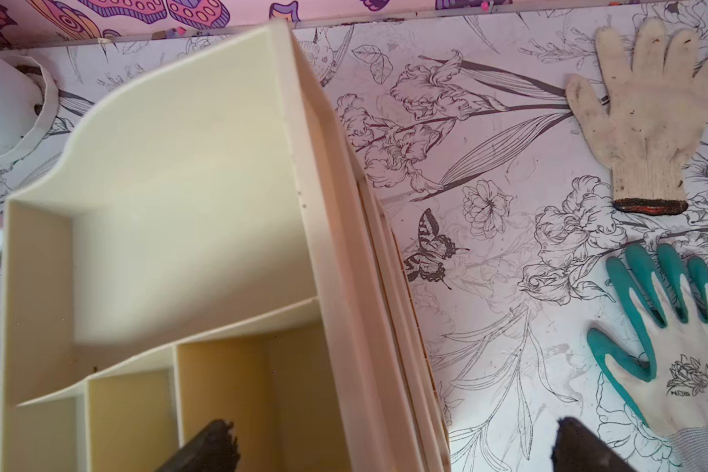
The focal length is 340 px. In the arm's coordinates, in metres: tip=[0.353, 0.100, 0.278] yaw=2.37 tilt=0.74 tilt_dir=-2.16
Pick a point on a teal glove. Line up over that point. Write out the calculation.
Teal glove: at (676, 359)
Spot straight below the gripper: (435, 370)
Error right in the image ~ 0.220 m
Error up in the image ~ 0.015 m
Image right, in the arm's axes = (cos(yaw), sin(yaw)) = (cos(2.37), sin(2.37)) = (-0.717, 0.697)
Image up, in the arm's axes = (-sin(yaw), cos(yaw)) = (-0.697, -0.717)
Move = error right * image right + error up * image up = 0.220 * (-0.717, 0.697) + 0.015 * (-0.697, -0.717) = (-0.168, 0.143) m
Target = tip + move = (0.353, 0.100) + (-0.168, 0.143) = (0.185, 0.243) m
Distance to move = sqrt((-0.168)**2 + 0.143**2) = 0.221 m
Lined up already (within 0.02 m)? 0.221 >= 0.02, so no
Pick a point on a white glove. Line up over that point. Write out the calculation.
White glove: at (644, 112)
Spot straight below the gripper: (435, 370)
Error right in the image ~ 0.236 m
Error up in the image ~ 0.257 m
Image right, in the arm's axes = (cos(yaw), sin(yaw)) = (cos(2.37), sin(2.37)) = (-0.717, 0.697)
Image up, in the arm's axes = (-sin(yaw), cos(yaw)) = (-0.697, -0.717)
Move = error right * image right + error up * image up = 0.236 * (-0.717, 0.697) + 0.257 * (-0.697, -0.717) = (-0.348, -0.020) m
Target = tip + move = (0.353, 0.100) + (-0.348, -0.020) = (0.005, 0.080) m
Distance to move = sqrt((-0.348)**2 + (-0.020)**2) = 0.349 m
Lined up already (within 0.02 m)? 0.349 >= 0.02, so no
